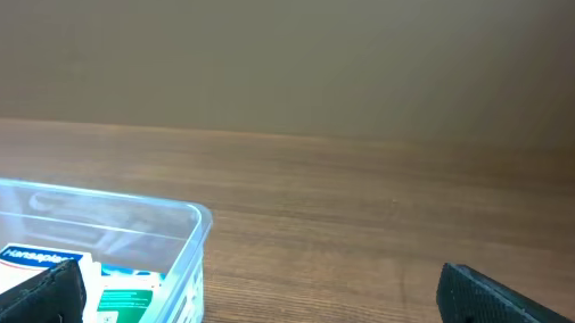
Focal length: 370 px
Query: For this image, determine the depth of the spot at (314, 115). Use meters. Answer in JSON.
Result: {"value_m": 0.619}
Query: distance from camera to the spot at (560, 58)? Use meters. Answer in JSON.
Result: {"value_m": 0.537}
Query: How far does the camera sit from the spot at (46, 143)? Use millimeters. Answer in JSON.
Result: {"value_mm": 584}
